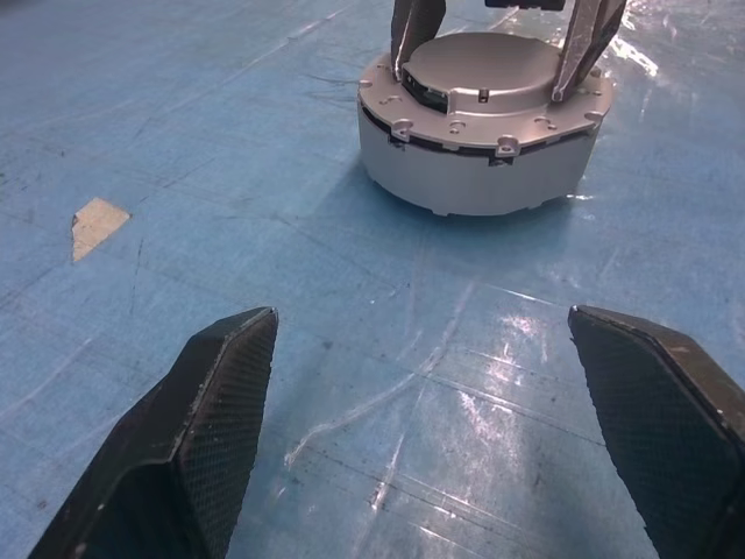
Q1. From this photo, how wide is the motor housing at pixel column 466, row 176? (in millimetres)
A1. 83

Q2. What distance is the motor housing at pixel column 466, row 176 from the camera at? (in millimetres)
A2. 153

